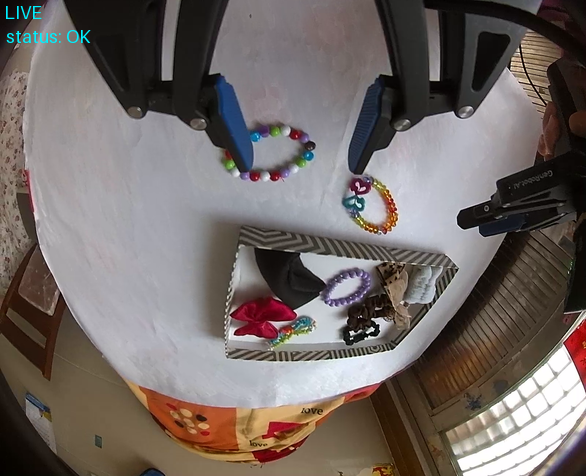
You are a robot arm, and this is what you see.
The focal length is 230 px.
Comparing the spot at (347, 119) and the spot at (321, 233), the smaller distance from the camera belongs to the spot at (347, 119).
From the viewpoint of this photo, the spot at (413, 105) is 6.4 centimeters away.
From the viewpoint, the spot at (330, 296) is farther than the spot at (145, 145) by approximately 14.1 centimeters.
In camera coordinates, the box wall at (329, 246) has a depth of 23.6 centimeters.
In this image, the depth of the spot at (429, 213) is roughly 26.8 centimeters.
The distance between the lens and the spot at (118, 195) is 18.1 centimeters.
